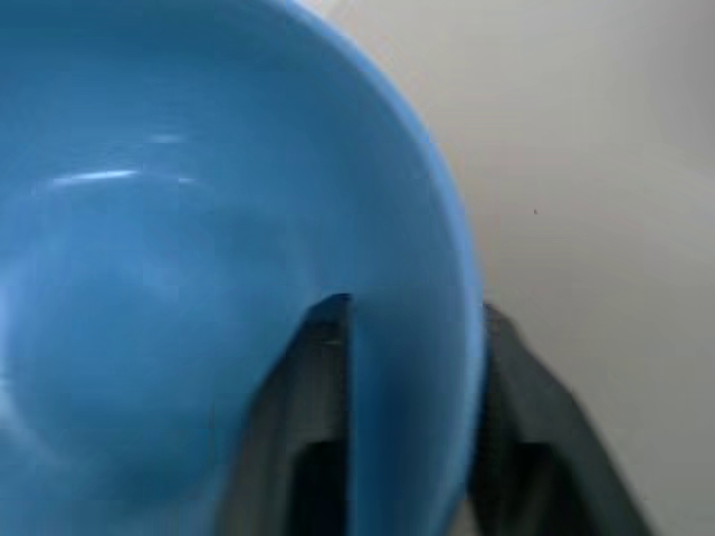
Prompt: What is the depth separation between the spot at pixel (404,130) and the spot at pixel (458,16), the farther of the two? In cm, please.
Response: around 8.2 centimetres

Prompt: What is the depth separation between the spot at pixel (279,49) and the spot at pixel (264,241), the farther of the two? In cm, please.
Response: around 3.5 centimetres

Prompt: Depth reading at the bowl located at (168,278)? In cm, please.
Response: around 11.5 centimetres

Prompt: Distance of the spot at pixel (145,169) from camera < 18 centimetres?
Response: yep

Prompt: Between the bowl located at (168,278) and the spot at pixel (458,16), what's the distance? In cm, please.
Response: around 12.8 centimetres

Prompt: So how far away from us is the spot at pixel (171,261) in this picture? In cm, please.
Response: around 11.5 centimetres

